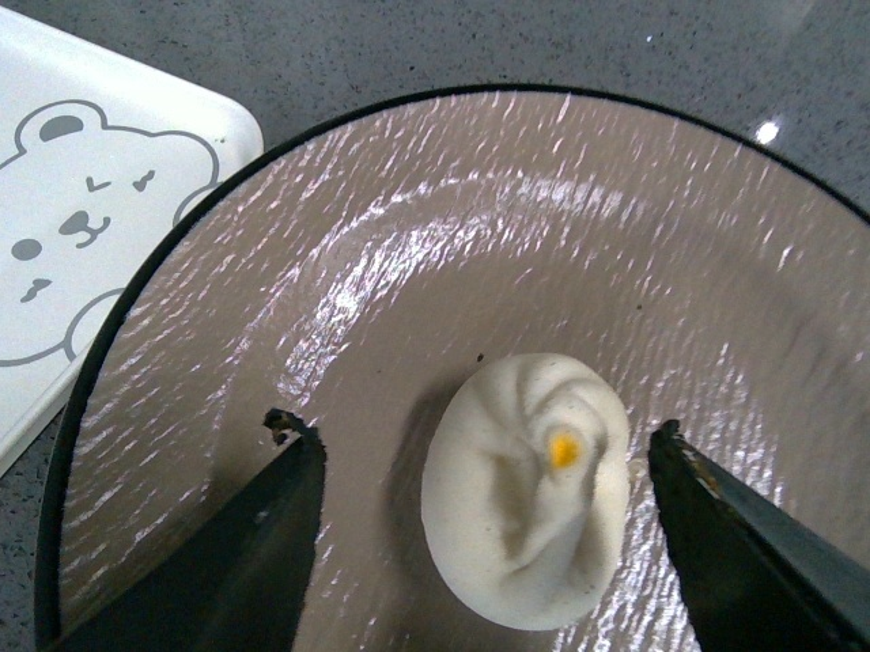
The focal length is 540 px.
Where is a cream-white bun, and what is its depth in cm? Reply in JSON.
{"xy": [524, 472], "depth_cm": 10.5}
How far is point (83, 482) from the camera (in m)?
0.108
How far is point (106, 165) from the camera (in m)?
0.213
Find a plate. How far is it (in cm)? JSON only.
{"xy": [432, 237], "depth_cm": 16.2}
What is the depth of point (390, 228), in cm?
15.8
